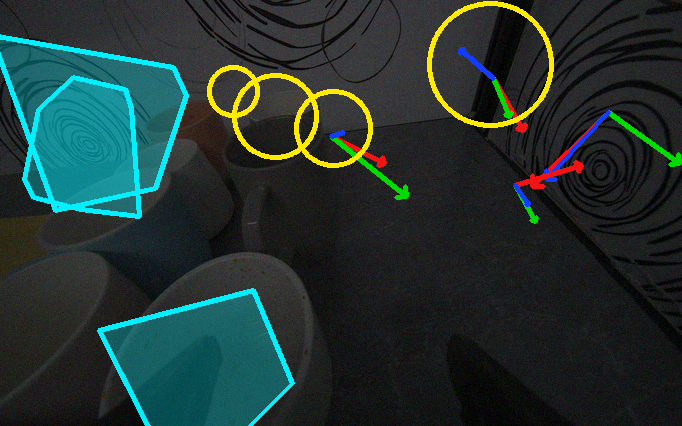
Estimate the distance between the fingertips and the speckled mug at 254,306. 8.8 centimeters.
